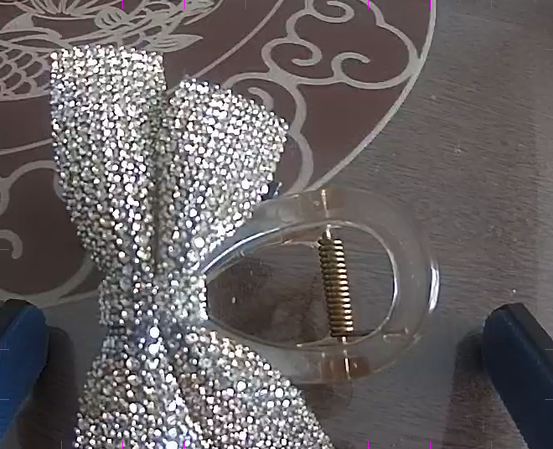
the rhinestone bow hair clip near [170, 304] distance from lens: 3.5 inches
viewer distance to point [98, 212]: 3.6 inches
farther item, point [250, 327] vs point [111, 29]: Point [111, 29]
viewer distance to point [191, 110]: 3.7 inches
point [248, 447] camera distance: 3.4 inches
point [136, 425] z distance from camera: 3.2 inches
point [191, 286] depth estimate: 3.6 inches
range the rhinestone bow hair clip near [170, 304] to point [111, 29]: 4.8 inches
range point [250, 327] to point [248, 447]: 1.5 inches
